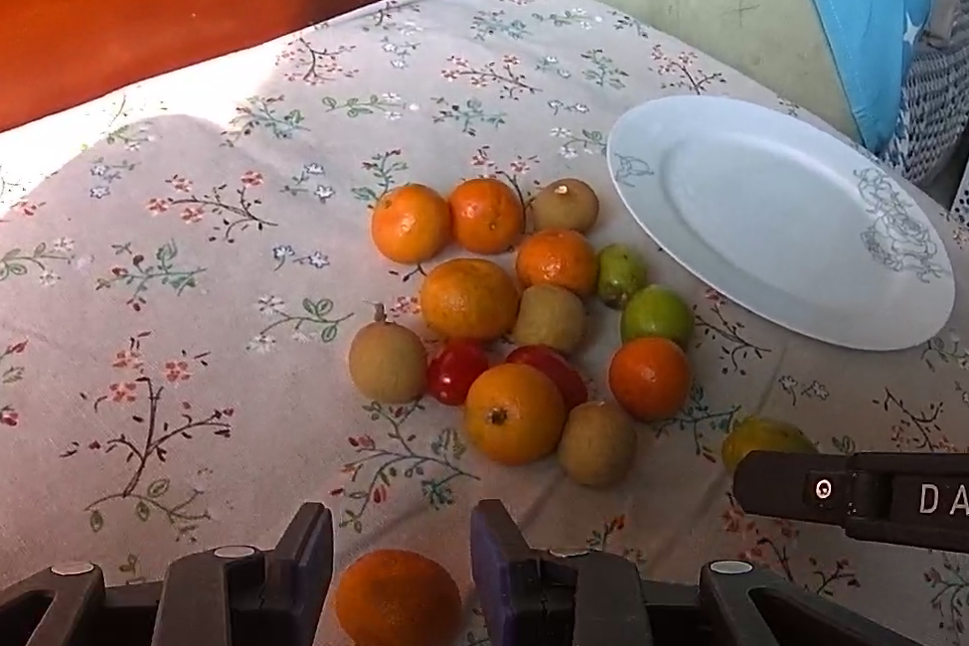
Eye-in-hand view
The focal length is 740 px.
Measured from the orange at pixel (395, 602), is the tan fruit at pixel (599, 436) up or down in the camera frame?
=> up
Which side of the tan fruit at pixel (599, 436) is the orange at pixel (395, 602) on in the image, left or right?
=> left
For the plate at pixel (770, 208) to reach the orange at pixel (395, 602), which depth direction relative to the camera is needed: farther or closer?
=> closer
